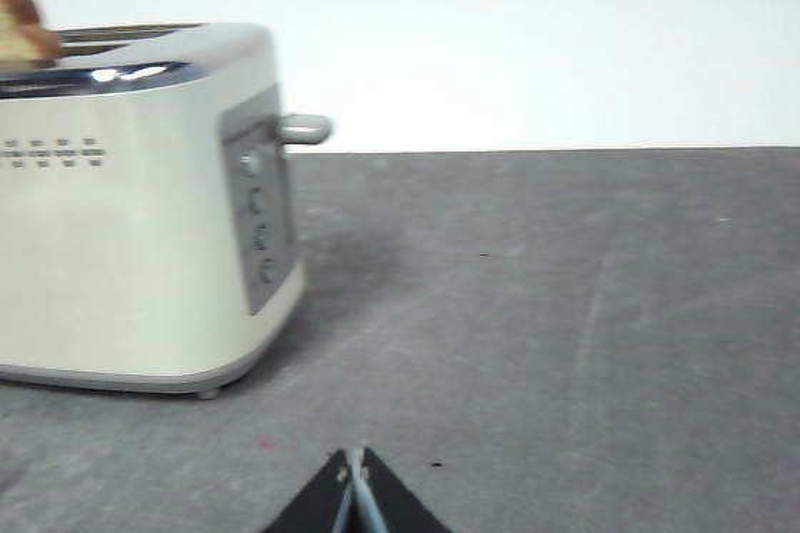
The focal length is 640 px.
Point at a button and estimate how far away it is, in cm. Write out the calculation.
Location: (303, 129)
Edges: (279, 130), (333, 130)
Apparent size = 333 - 279 = 54 px
Real size ≈ 3.0 cm
Distance = focal length × real size / apparent size = 640 × 3.0 / 54 = 35.6 cm
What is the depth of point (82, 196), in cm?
30.0
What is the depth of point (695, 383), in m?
0.347
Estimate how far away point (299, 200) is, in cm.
65.4
